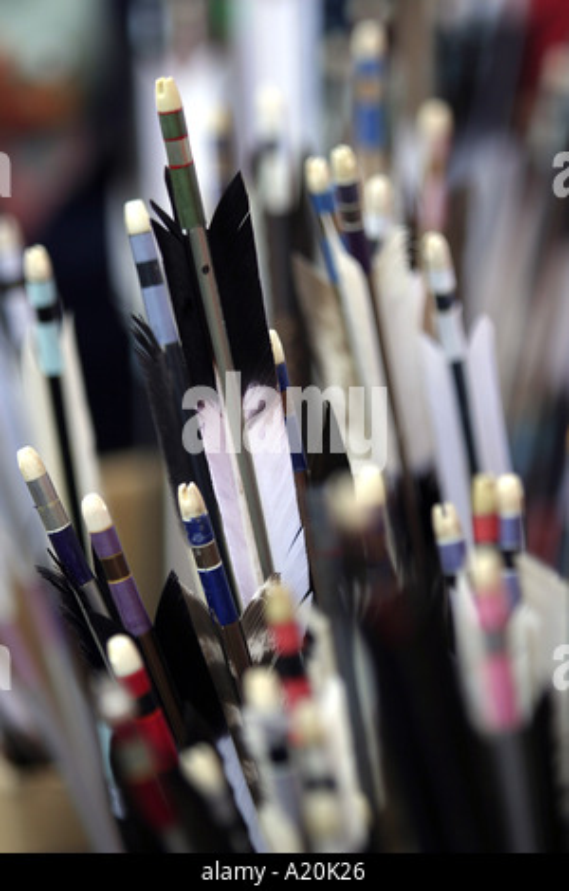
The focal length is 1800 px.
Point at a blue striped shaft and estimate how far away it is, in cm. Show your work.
Location: (65, 539)
Edge pixels: (36, 480), (103, 615)
Apparent size = sqrt((103 - 36)**2 + (615 - 480)**2) = 151 px
Physical size ~ 4.7 cm
Distance = focal length * physical size / apparent size = 1800 * 4.7 / 151 = 56.0 cm
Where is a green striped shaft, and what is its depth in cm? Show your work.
Location: (211, 300)
Edge pixels: (169, 110), (268, 577)
Apparent size = sqrt((268 - 169)**2 + (577 - 110)**2) = 477 px
Physical size ~ 15.1 cm
Distance = focal length * physical size / apparent size = 1800 * 15.1 / 477 = 57.0 cm
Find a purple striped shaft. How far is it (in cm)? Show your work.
Location: (122, 582)
Edge pixels: (103, 531), (141, 634)
Apparent size = sqrt((141 - 103)**2 + (634 - 531)**2) = 110 px
Physical size ~ 3.5 cm
Distance = focal length * physical size / apparent size = 1800 * 3.5 / 110 = 57.3 cm
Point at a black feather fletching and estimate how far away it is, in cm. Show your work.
Location: (241, 287)
Edge pixels: (234, 177), (258, 383)
Apparent size = sqrt((258 - 234)**2 + (383 - 177)**2) = 207 px
Physical size ~ 6.8 cm
Distance = focal length * physical size / apparent size = 1800 * 6.8 / 207 = 59.1 cm
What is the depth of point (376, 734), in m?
0.563
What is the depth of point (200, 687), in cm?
58.7
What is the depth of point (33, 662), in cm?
63.2
